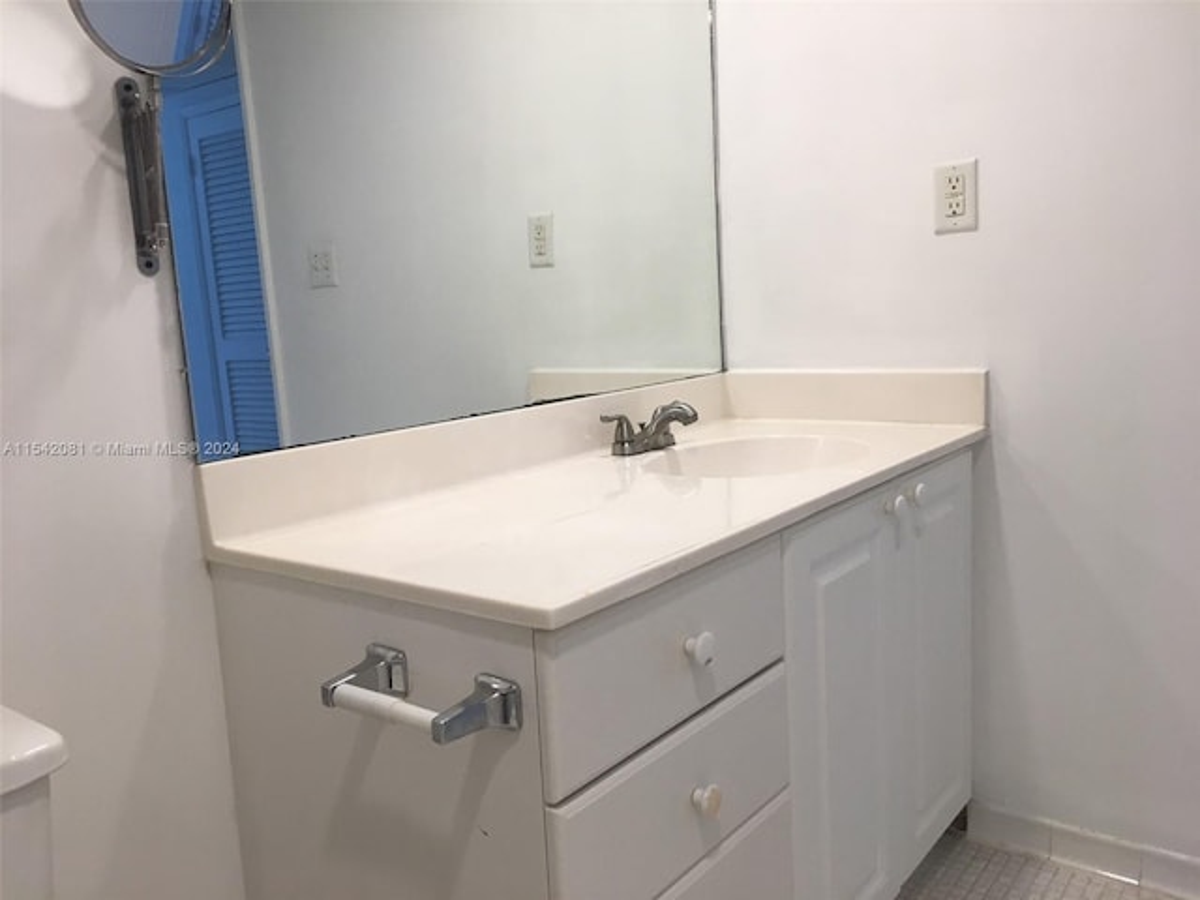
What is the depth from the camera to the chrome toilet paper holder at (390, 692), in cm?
87.0
